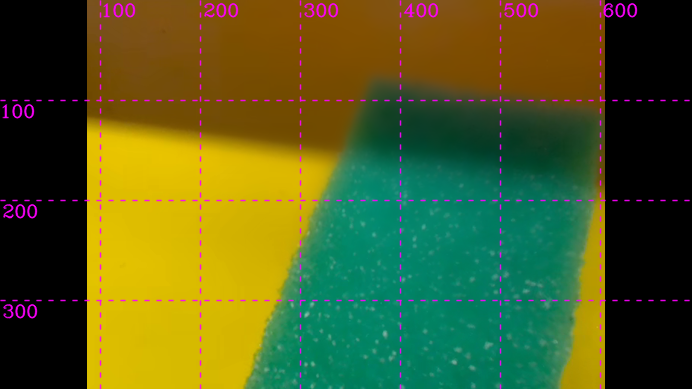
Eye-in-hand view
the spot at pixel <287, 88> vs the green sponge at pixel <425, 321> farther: spot at pixel <287, 88>
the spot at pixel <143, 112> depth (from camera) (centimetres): 20.1
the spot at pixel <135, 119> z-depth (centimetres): 19.8
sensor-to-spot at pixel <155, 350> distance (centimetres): 13.7
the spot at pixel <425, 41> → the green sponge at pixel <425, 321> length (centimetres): 13.2
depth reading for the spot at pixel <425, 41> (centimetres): 21.9
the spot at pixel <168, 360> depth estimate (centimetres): 13.5
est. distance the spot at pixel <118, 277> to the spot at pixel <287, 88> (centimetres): 9.5
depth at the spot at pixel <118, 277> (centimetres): 15.3
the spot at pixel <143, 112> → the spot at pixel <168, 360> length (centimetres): 10.4
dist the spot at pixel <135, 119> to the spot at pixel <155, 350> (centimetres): 9.7
